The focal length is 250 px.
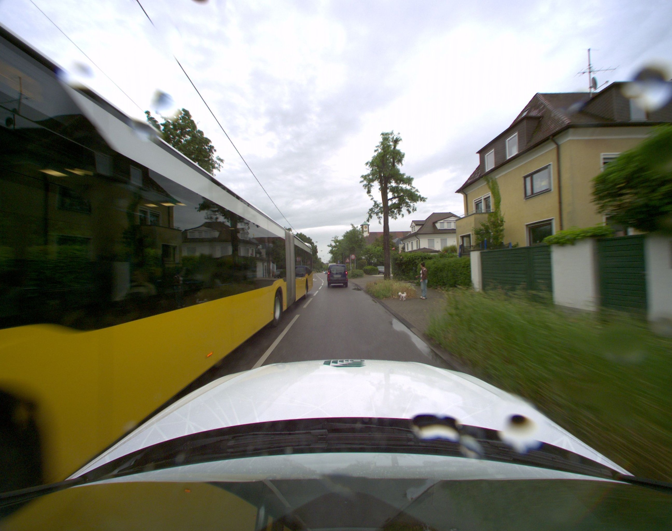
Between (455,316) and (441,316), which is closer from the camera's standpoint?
(455,316)

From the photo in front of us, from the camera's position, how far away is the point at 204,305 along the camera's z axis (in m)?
3.05

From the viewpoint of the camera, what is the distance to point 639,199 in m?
3.96

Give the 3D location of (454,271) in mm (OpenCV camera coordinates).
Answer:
(5608, 385, 12429)

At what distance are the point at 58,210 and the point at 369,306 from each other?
821cm

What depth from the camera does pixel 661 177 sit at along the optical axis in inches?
144

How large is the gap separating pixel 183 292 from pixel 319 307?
6.43 meters

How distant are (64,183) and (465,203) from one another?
2496 cm

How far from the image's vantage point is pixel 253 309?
4771mm

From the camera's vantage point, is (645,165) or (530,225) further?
(530,225)

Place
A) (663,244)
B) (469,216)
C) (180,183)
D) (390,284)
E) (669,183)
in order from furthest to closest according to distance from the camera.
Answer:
(469,216), (390,284), (663,244), (669,183), (180,183)

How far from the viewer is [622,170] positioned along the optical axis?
4088mm

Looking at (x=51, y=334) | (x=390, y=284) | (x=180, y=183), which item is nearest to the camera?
(x=51, y=334)

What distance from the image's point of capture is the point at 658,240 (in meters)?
4.43

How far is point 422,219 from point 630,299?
39.3m

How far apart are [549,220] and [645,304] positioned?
11858 millimetres

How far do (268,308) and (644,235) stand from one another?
7505mm

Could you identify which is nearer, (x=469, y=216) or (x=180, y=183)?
(x=180, y=183)

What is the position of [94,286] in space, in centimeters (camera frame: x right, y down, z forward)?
(-169, 15, 173)

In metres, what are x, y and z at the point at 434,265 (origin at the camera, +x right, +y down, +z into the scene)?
(5.37, 0.07, 14.39)

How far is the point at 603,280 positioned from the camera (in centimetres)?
547

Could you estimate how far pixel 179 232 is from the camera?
233 inches

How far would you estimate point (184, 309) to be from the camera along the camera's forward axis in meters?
2.67
